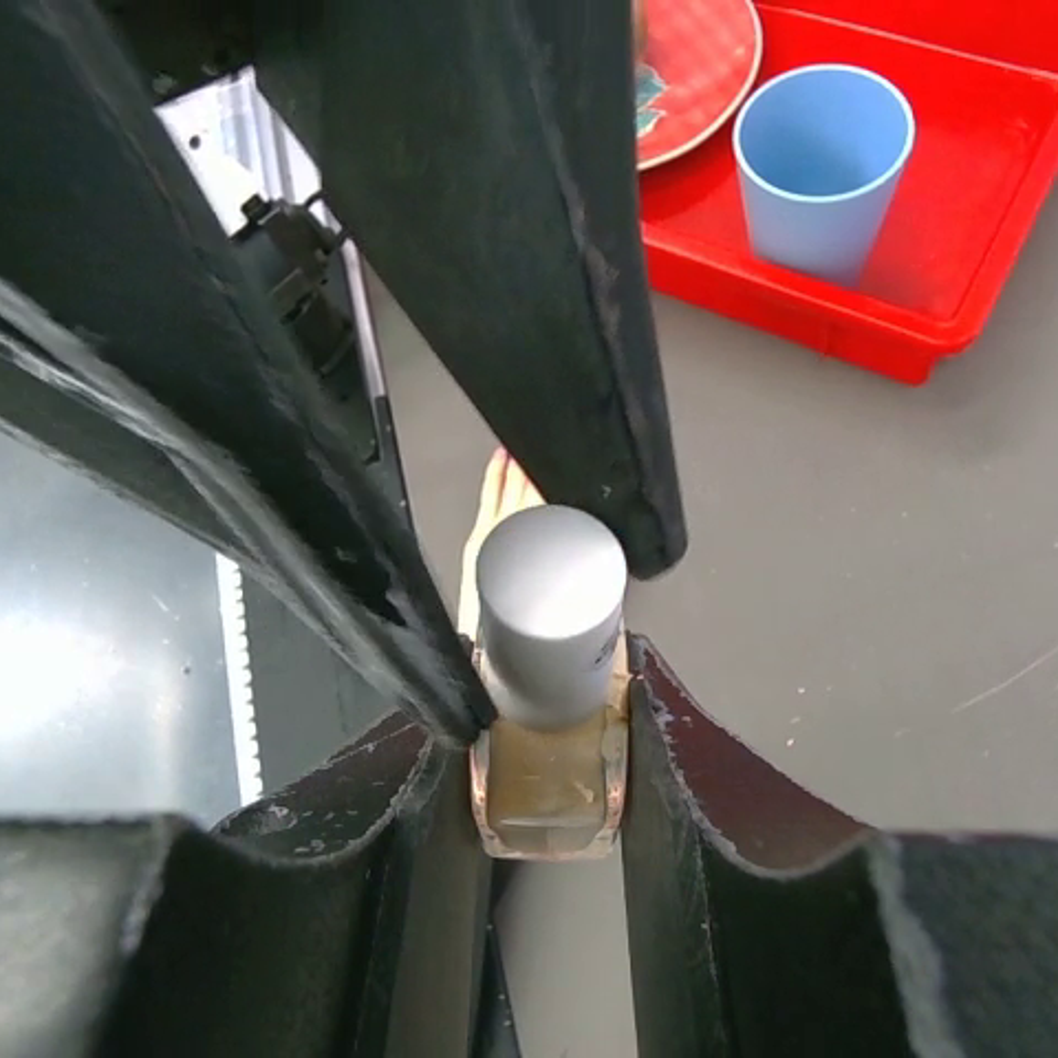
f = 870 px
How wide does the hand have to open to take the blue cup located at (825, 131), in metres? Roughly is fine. Maybe 0.09 metres.
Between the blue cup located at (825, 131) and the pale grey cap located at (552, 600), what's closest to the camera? The nearer one is the pale grey cap.
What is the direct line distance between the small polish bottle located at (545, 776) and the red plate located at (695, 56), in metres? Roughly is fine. They're about 0.63 metres apart.
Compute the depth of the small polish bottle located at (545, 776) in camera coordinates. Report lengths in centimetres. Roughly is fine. Depth: 11 centimetres.
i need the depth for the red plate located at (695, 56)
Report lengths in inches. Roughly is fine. Somewhere near 24 inches.
